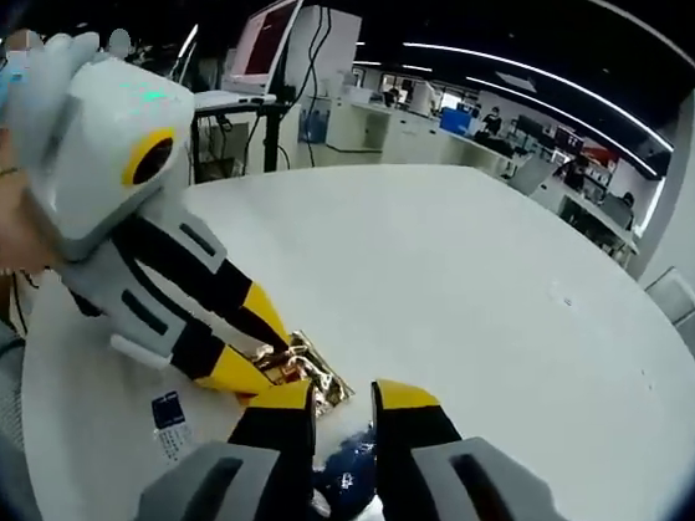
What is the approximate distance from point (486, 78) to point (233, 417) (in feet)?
21.424

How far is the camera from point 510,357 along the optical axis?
0.193m

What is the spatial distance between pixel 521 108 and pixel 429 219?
19.752 ft

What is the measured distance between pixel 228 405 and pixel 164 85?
0.555 feet

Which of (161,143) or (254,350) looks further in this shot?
(254,350)

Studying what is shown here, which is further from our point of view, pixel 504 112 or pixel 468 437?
pixel 504 112

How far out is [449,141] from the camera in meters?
2.151

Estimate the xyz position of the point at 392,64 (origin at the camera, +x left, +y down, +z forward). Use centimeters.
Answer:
(-98.0, -427.6, 449.1)

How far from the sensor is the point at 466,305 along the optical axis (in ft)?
0.796

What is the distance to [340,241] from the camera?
0.297 meters

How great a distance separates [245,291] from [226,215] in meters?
0.195

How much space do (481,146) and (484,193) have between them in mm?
1820

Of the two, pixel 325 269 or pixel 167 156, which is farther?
pixel 325 269

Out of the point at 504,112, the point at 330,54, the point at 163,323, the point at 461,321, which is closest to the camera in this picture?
the point at 163,323

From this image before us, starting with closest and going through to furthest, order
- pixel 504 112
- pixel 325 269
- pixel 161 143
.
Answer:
pixel 161 143 < pixel 325 269 < pixel 504 112

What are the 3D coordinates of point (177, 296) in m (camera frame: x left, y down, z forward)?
(0.145, 0.030, 0.190)

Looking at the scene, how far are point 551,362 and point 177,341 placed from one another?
0.999 feet

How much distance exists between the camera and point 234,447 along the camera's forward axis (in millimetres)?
55

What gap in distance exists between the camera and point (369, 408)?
148 millimetres

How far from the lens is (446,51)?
3804mm

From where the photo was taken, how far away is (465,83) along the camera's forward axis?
4407 mm

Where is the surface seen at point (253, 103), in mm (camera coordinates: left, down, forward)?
(170, -287, 396)

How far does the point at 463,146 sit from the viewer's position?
2256 mm
